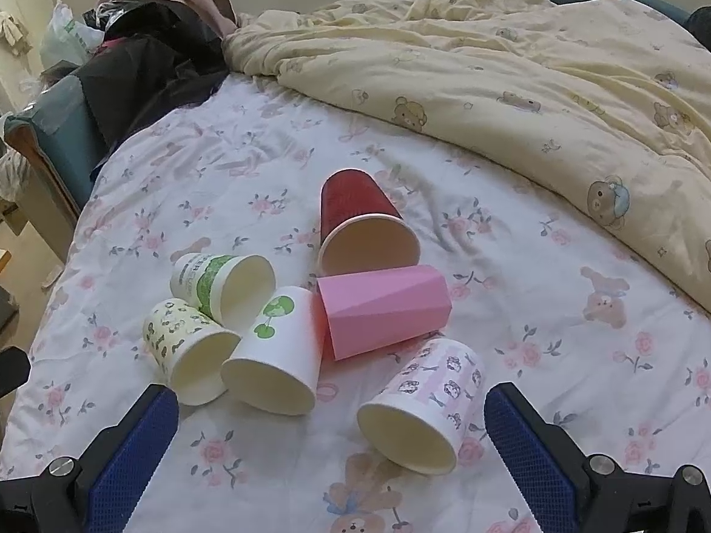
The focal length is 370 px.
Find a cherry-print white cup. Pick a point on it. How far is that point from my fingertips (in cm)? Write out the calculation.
Where the fingertips would meet: pixel (333, 384), depth ≈ 12.9 cm
Cherry-print white cup: pixel (279, 357), depth ≈ 23.9 cm
Forward = object depth - fingertip depth = 23.9 - 12.9 = 11.0 cm
Right of the fingertips ≈ -3.4 cm
Down from the fingertips ≈ 1.3 cm
Total distance = √(forward² + right² + down²) = √(11.0² + (-3.4)² + 1.3²) = 11.6 cm
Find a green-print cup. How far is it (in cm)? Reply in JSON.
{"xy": [225, 281], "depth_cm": 29.3}
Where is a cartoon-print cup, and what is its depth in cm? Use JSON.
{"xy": [188, 351], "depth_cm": 25.6}
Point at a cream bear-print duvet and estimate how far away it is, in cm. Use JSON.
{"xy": [619, 108], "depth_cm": 37.1}
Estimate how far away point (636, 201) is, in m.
0.27
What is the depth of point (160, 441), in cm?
9.5
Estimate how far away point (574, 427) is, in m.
0.21
